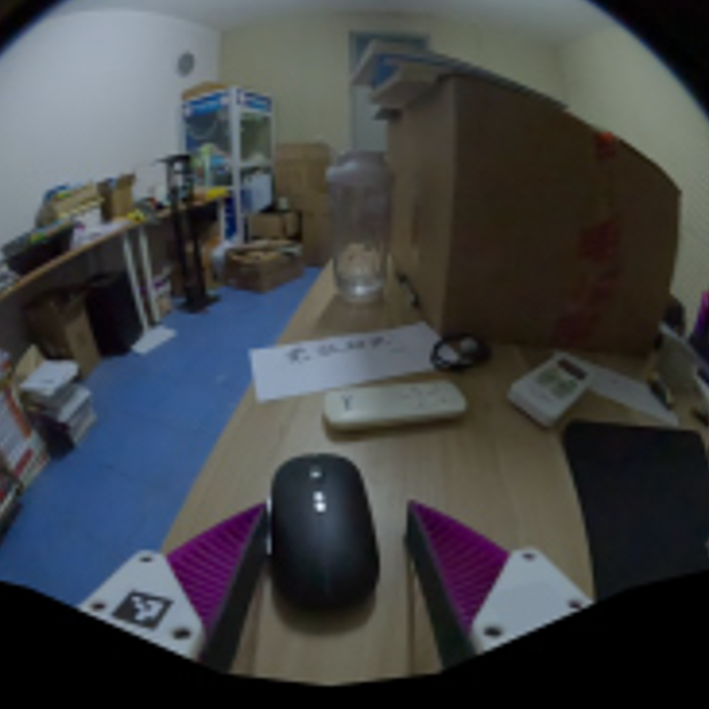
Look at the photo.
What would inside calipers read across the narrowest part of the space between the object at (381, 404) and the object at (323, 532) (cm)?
6.2
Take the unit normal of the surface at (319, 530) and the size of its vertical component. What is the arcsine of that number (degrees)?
81
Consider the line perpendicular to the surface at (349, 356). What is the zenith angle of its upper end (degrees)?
1
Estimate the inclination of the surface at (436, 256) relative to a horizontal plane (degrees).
89
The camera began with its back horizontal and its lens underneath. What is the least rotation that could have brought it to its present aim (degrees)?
59
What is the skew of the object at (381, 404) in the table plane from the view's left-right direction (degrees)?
10
